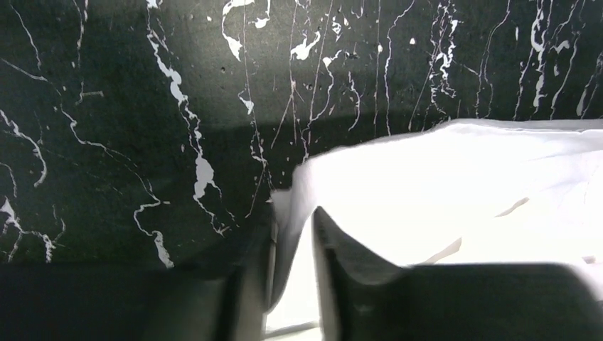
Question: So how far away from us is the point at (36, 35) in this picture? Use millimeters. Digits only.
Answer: 141

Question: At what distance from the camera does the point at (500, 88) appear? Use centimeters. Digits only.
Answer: 25.8

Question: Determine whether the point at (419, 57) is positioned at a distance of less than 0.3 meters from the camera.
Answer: Yep

